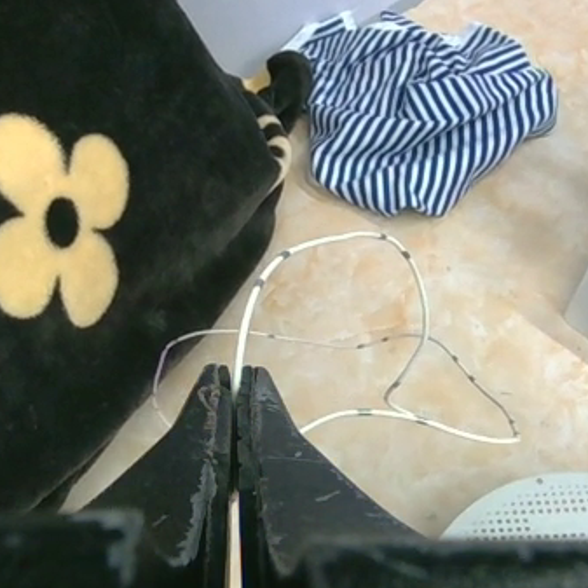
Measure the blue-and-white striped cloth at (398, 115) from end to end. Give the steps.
Real span ≈ 20.8 cm
Edges: (309, 115), (555, 115)
Span in pixels = 555 − 309 = 246 px
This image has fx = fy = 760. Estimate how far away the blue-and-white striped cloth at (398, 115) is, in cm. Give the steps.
Distance = focal length × real span ÷ span in pixels = 760 × 20.8 ÷ 246 = 64.3 cm
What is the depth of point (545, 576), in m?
0.032
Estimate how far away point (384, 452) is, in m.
0.498
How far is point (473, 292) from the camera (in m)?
0.568
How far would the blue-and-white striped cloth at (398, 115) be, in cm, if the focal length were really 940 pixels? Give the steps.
Distance = focal length × real span ÷ span in pixels = 940 × 20.8 ÷ 246 = 79.5 cm
